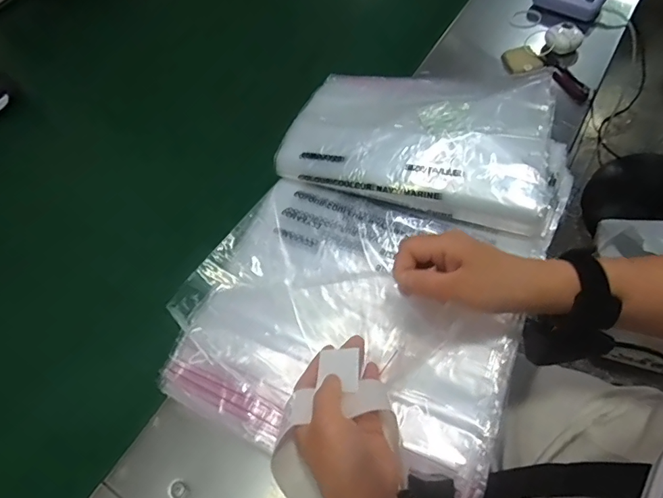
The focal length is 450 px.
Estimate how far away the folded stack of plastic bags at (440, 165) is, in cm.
50.5
